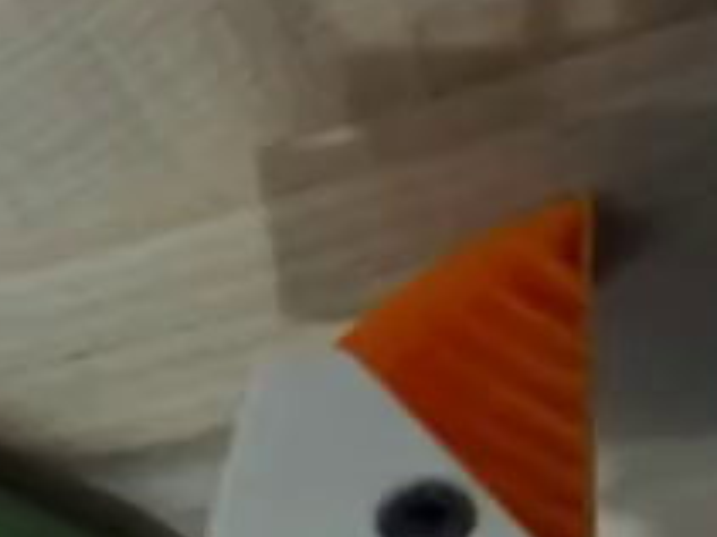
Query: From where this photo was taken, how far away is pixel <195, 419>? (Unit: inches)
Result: Approximately 8.6 inches.
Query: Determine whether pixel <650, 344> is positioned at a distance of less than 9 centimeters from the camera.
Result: no
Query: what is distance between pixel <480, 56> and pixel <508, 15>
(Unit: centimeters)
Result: Looks like 0.7 centimeters.
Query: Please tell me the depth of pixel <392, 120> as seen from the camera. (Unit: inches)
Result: The depth is 7.4 inches.
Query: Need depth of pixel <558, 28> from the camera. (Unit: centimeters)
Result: 17.8 centimeters.
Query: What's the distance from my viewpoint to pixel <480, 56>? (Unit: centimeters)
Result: It's 18.1 centimeters away.
